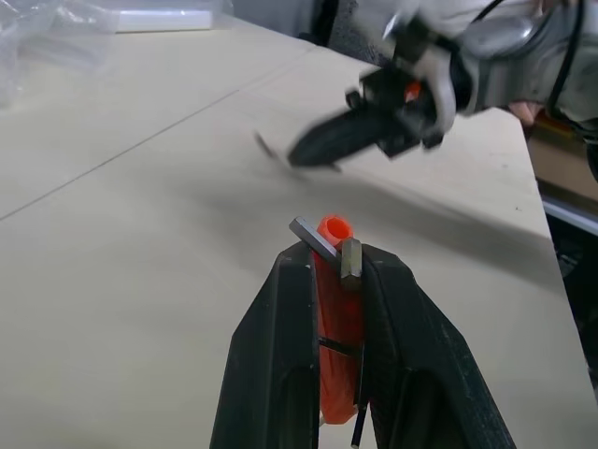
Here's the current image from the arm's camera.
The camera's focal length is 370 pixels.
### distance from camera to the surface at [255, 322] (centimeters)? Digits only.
6.8

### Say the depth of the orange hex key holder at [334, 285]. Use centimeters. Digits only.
8.5

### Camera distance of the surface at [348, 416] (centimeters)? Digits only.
8.4

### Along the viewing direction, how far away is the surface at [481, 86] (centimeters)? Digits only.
25.5

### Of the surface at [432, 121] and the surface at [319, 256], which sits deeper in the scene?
surface at [432, 121]

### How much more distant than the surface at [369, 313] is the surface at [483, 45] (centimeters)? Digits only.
17.1

